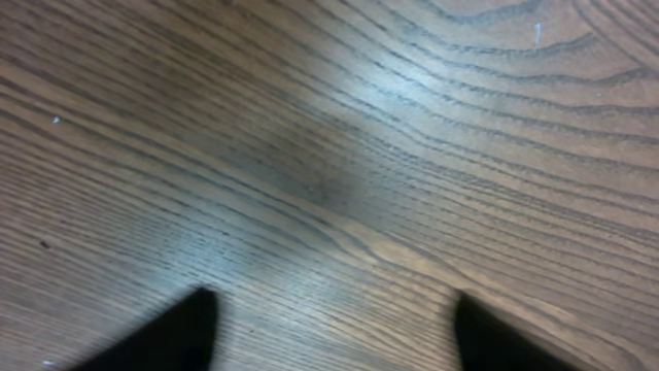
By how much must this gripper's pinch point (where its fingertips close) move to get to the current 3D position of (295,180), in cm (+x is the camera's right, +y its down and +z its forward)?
(-1.6, -3.6, 6.0)

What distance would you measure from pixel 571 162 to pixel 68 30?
227 mm

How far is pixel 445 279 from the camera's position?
0.18 m

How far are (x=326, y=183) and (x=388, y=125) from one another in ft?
0.13

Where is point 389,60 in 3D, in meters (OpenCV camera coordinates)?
(0.024, -0.053, 0.140)

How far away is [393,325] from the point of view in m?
0.19

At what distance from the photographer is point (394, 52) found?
0.14 metres

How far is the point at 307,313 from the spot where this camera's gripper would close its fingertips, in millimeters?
93

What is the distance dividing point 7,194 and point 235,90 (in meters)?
0.11

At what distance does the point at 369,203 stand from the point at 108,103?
12.2 cm

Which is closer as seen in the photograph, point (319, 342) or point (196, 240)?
point (196, 240)

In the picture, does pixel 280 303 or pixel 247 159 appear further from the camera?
pixel 280 303

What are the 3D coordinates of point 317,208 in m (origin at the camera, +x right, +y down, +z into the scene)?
(-0.007, 0.011, 0.161)

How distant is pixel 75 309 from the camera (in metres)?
0.17

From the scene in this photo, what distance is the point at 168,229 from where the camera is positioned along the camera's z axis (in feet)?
0.52

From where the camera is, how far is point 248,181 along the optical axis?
0.15 meters

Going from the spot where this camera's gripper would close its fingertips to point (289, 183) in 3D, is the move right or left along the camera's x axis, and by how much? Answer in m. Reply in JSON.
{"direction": "left", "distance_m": 0.018}

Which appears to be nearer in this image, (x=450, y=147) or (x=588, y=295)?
(x=450, y=147)

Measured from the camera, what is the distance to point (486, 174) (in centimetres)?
16.1

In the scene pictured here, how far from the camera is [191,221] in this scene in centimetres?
15.9

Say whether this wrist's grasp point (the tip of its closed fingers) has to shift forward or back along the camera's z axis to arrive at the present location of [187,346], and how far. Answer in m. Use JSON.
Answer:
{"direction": "back", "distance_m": 0.020}

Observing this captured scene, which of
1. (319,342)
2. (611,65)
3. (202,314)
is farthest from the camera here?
(319,342)

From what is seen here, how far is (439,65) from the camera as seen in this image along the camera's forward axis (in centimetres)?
14.2

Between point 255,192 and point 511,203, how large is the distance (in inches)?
4.96

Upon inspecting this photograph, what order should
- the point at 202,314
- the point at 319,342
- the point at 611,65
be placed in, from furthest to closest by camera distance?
the point at 319,342 > the point at 611,65 > the point at 202,314

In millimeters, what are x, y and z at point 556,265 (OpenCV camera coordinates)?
(123, 43, 181)
